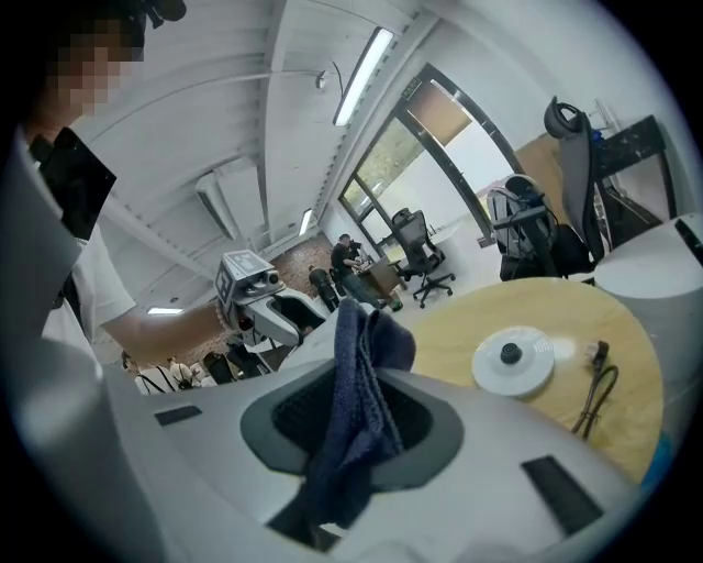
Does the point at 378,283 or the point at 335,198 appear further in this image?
the point at 335,198

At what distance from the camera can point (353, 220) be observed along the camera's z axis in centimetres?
421.3

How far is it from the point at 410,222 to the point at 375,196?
1970 millimetres

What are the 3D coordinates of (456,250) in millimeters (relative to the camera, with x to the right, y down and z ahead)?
(1337, -367, 1931)

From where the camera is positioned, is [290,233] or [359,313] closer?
[359,313]

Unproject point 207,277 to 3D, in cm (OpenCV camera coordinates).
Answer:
(-355.2, -1.7, 322.6)

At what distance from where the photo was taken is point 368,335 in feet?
0.349

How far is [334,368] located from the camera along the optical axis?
88 mm

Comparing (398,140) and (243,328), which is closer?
(243,328)

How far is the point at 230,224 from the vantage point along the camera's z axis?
2.145 metres

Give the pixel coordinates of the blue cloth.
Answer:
(357, 441)

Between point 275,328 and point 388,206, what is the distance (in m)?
3.522

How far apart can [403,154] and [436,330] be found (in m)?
2.987

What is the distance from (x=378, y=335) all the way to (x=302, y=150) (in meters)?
3.000

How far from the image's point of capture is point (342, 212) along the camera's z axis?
4145 millimetres

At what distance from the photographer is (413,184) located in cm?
255.7

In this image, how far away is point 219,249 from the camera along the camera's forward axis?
2907 millimetres

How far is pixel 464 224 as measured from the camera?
7.064ft
